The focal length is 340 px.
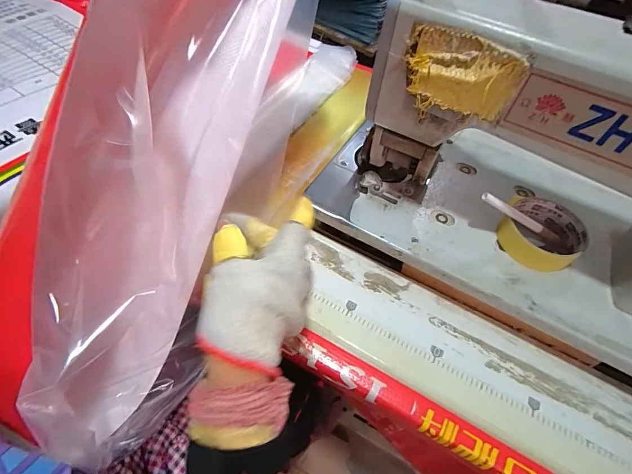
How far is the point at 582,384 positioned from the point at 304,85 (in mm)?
539

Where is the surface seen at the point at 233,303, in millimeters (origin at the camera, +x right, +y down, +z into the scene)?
(-55, 45, 227)

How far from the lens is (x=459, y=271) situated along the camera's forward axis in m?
0.355

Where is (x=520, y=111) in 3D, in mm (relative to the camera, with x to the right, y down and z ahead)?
(163, -100, 272)

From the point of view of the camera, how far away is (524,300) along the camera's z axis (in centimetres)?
34.0

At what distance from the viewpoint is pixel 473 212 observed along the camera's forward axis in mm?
405

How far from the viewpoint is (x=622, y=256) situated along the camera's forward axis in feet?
1.217

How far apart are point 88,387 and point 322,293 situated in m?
0.233

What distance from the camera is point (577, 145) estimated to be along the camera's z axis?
0.268 metres

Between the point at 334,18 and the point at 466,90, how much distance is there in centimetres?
157.7

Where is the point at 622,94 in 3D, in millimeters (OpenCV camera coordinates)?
(209, -97, 232)

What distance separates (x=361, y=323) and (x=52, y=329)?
27.0cm

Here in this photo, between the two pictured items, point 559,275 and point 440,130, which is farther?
point 559,275

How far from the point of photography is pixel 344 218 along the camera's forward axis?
38.9 cm

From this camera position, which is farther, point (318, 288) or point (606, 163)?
point (318, 288)

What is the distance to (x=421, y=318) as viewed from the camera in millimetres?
379

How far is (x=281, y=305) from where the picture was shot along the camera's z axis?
233 mm

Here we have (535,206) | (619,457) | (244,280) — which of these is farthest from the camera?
(535,206)

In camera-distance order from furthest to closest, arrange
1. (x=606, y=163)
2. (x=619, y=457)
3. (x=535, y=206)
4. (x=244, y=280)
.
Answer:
(x=535, y=206)
(x=619, y=457)
(x=606, y=163)
(x=244, y=280)

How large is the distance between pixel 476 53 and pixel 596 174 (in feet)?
0.460

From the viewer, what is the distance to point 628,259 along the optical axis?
361mm

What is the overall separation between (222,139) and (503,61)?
0.744 ft

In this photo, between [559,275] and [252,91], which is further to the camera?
[559,275]
